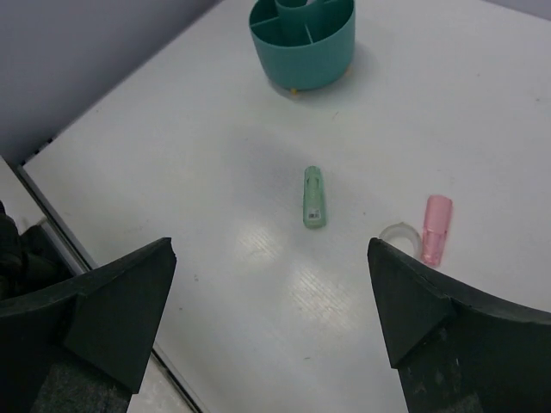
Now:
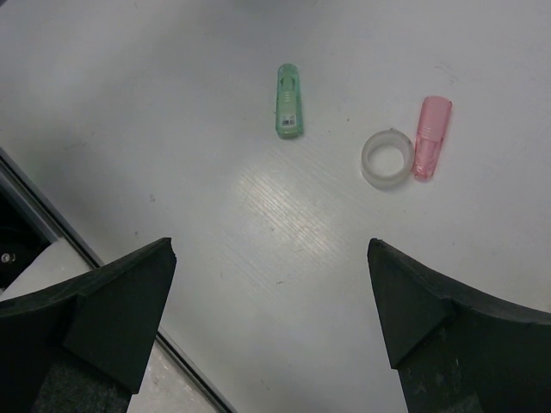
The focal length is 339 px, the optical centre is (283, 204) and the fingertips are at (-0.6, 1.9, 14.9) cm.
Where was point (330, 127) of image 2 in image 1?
[349, 220]
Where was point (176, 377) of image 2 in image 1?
out of view
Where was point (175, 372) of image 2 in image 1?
out of view
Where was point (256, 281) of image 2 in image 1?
[285, 356]
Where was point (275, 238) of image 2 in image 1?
[303, 317]
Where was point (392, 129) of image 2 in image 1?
[402, 223]
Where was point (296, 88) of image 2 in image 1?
[320, 186]
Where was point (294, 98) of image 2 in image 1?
[319, 195]
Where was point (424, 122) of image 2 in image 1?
[430, 217]
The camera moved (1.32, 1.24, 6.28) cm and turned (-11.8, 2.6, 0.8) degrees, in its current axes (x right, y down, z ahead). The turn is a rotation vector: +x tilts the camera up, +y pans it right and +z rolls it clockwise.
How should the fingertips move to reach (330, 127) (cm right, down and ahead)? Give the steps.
Match in image 1: (349, 220)
Lens distortion: small
Without the rotation = (349, 220) rotated by (11.8, -2.6, -0.8) degrees = (334, 149)
Disparity in y = 149 - 127 = 22 px
Pixels from centre = 149 - 204 = -55 px
Depth = (focal length * move down - pixels from centre * move ahead) / disparity = (339 * 1.24 - (-55) * 6.28) / 22 = (420.36 - (-345.4)) / 22 = 765.76 / 22 = 34.8 cm
Right of the camera = (x - centre x) * depth / focal length = (330 - 283) * 34.8 / 339 = 4.8 cm
Down from the camera = (y - centre y) * depth / focal length = (127 - 204) * 34.8 / 339 = -7.9 cm
From the fingertips = (right, down, depth) - fingertips = (4.8, -7.9, 34.8) - (-0.6, 1.9, 14.9) = (5.4, -9.8, 19.9) cm
Between the fingers? no
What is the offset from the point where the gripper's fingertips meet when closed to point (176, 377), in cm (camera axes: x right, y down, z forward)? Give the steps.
Match in image 1: out of view, so can't triangulate
Depth: about 30.4 cm
Right of the camera: about -9.6 cm
Down from the camera: about 15.7 cm
From the fingertips = (right, down, depth) - fingertips = (-9.6, 15.7, 30.4) - (-0.6, 1.9, 14.9) = (-9.0, 13.8, 15.5) cm
Between the fingers? no
